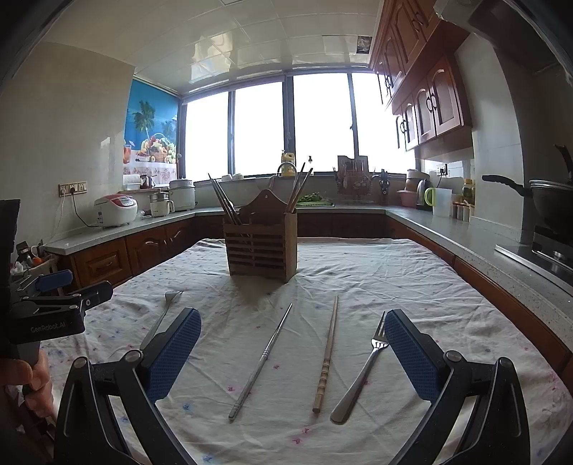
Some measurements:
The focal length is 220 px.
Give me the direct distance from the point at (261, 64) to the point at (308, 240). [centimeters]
The distance is about 215.3 cm.
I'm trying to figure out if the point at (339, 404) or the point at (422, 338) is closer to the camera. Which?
Closer: the point at (422, 338)
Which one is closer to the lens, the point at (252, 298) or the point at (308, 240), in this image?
The point at (252, 298).
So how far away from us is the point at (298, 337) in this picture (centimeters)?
About 26.5 cm.
